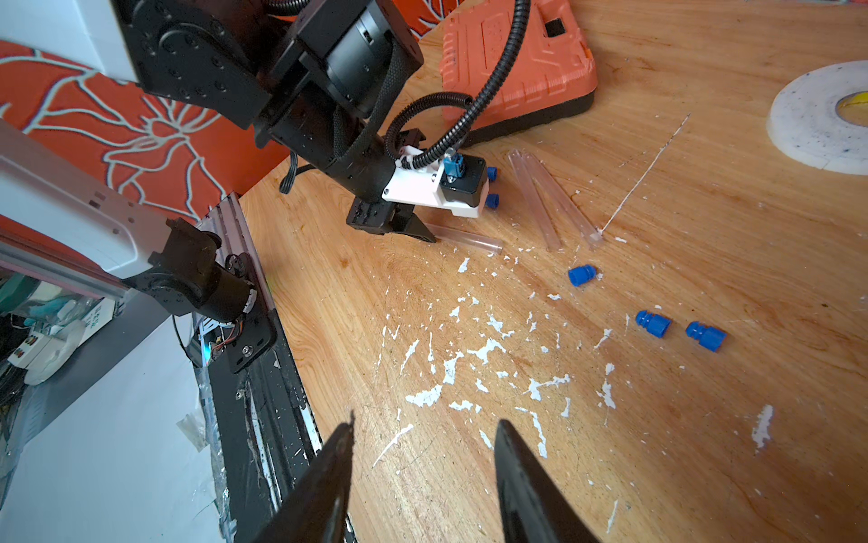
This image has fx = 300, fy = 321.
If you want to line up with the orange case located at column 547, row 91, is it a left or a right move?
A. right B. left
A

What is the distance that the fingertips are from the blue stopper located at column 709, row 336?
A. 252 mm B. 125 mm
A

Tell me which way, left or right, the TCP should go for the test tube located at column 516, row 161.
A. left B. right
B

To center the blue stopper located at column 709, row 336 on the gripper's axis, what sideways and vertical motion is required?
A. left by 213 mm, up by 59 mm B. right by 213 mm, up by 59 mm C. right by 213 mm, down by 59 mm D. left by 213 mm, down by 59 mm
C

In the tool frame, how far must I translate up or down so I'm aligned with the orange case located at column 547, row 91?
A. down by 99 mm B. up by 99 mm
B

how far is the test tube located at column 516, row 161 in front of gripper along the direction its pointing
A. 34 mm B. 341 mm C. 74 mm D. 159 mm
B

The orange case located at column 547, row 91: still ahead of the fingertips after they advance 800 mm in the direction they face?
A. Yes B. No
B

